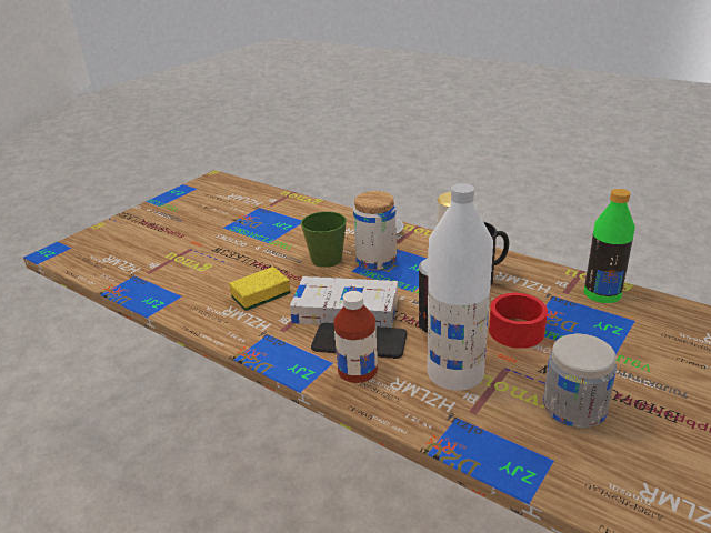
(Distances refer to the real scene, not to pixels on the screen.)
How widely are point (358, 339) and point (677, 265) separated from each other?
2070 mm

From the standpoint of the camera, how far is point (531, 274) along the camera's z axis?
1.222 meters

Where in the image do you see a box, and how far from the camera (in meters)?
[328,299], 1.116 meters

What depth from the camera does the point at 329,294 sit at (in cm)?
112.8

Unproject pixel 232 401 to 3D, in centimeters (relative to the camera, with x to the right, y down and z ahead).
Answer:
(-38.7, 42.5, 200.5)

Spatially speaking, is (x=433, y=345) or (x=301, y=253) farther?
(x=301, y=253)

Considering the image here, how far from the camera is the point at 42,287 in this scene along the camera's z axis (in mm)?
2661

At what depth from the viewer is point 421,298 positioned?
105.0 centimetres

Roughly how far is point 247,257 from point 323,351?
0.375m

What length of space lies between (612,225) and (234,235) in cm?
78.7

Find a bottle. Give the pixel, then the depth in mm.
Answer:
(356,340), 939 mm

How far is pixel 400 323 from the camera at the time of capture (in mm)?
1108

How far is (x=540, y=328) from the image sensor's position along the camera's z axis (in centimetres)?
102.4

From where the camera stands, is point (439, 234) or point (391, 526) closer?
point (439, 234)

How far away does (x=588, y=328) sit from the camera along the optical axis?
42.14 inches

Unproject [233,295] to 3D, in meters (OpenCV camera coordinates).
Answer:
(-0.228, 0.055, 1.191)

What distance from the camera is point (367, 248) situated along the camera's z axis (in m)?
1.236

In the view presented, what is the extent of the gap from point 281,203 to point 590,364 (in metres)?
0.916

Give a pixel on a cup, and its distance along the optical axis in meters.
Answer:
(326, 242), 1.245 meters
